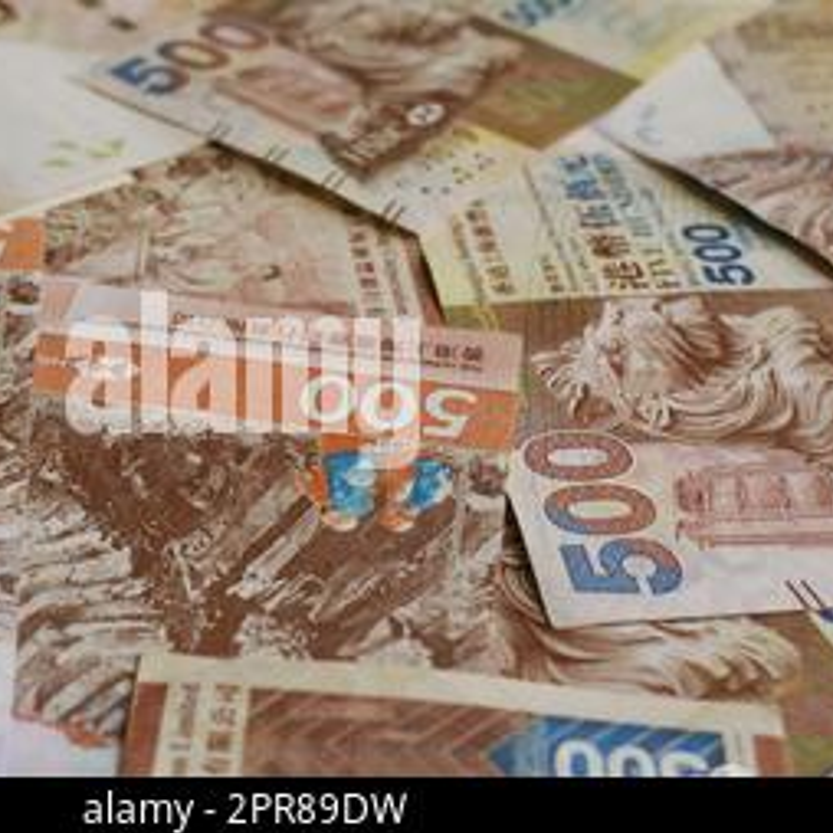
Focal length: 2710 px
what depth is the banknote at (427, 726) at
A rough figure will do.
The depth is 32 centimeters.

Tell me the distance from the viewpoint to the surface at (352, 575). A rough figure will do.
33 centimeters or so.

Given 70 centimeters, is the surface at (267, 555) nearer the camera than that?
Yes

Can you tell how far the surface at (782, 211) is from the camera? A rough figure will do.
Close to 39 centimeters.

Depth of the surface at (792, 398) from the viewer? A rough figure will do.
36 centimeters or so.

